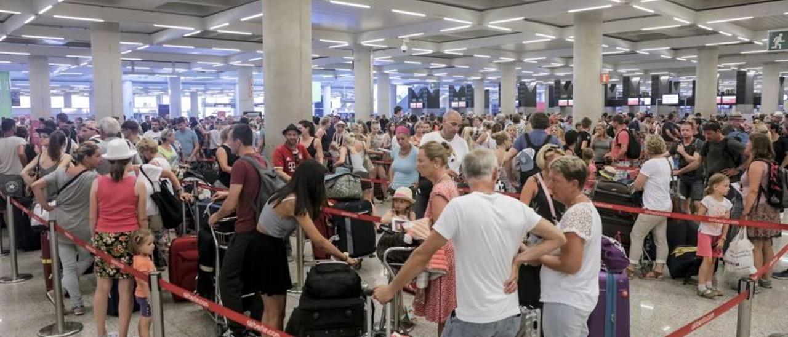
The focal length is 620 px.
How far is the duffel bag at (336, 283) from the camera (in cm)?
391.8
